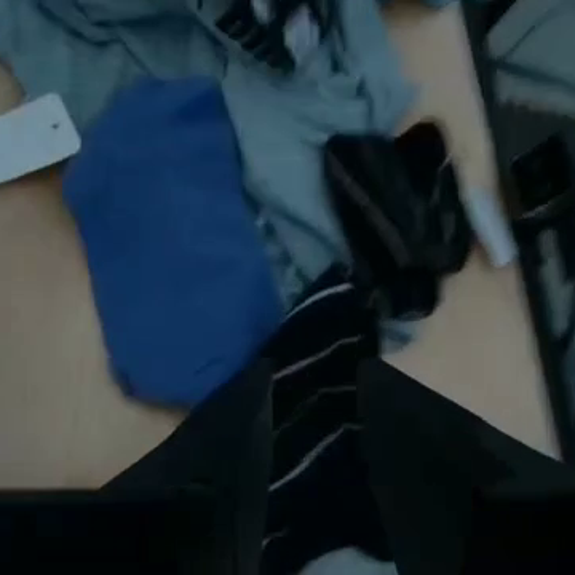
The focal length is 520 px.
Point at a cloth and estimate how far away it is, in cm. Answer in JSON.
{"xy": [179, 265], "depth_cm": 23.2}
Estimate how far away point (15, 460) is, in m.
0.191
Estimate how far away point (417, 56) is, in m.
0.363
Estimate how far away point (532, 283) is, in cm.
31.8
